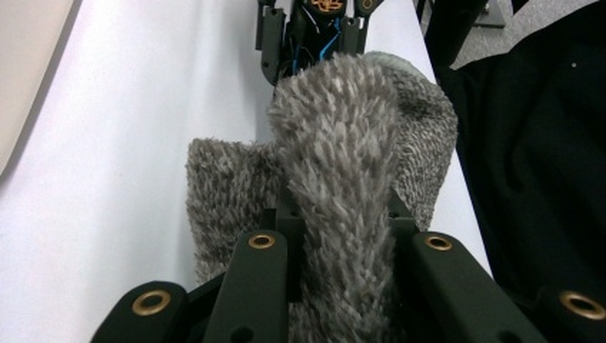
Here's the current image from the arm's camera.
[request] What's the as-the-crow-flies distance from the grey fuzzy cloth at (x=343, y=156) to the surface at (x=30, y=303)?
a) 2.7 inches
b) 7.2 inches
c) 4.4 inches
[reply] b
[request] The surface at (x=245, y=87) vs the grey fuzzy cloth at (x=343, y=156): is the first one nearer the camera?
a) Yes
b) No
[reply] b
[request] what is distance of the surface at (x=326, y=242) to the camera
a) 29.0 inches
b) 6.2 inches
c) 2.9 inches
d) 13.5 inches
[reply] c
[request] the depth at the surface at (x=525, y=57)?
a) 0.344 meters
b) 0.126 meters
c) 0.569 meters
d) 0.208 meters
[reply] a
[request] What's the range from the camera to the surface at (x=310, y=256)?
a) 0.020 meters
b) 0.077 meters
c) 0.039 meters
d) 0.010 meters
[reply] b
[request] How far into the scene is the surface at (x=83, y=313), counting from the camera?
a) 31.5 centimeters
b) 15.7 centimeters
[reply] b
